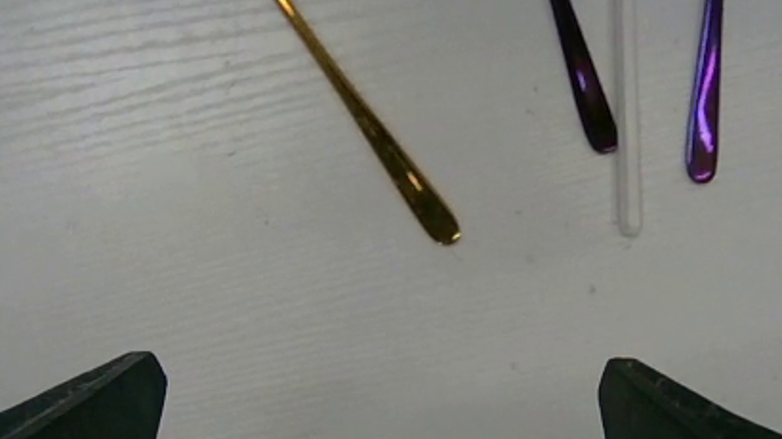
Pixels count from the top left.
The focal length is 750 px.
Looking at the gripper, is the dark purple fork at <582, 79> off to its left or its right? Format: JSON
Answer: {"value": "right"}
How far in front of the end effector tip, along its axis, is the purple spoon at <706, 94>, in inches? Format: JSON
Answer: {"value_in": 5.5}
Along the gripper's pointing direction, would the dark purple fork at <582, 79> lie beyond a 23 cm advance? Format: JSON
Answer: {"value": false}
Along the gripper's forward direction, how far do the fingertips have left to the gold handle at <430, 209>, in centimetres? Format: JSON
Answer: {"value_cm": 10.6}
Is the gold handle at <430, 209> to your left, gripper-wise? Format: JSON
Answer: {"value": false}
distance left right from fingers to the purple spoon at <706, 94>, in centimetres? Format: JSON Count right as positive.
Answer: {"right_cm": 11.2}
